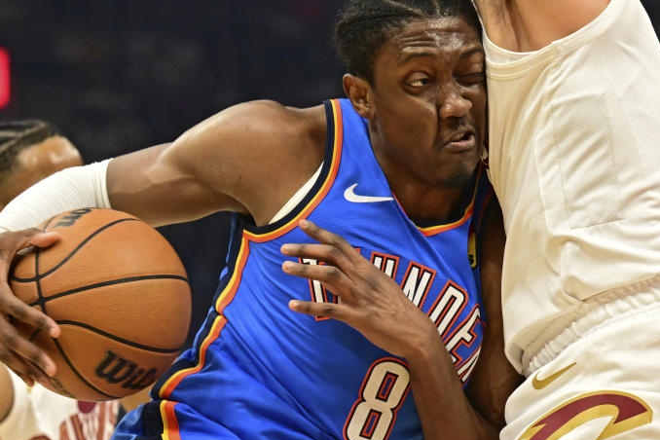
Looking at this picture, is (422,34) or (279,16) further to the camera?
(279,16)

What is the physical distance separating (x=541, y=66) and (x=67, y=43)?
2541 cm

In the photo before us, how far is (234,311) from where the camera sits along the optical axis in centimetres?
529

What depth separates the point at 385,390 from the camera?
5119 mm

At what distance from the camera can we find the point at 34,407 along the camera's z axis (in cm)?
711

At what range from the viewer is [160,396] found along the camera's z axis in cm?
526

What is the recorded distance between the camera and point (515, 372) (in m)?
5.26

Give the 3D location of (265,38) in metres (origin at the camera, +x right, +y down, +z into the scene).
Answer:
(-0.93, -2.61, 30.58)

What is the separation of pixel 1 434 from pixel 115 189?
1.77 metres

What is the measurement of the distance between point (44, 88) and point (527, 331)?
24.6 m

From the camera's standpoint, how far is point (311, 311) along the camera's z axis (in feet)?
15.3

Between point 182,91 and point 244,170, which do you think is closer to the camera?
point 244,170

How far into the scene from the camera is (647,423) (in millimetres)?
4349

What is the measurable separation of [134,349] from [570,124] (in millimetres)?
1174

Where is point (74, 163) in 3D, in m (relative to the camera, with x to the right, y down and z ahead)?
(-0.91, -0.20, 7.55)

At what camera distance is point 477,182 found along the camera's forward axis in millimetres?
5357

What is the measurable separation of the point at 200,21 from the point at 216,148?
25.7m

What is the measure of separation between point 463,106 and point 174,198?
89 cm

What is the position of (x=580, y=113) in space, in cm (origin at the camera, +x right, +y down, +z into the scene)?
(53, -22, 444)

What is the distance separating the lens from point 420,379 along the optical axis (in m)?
4.88

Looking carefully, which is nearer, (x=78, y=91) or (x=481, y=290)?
(x=481, y=290)
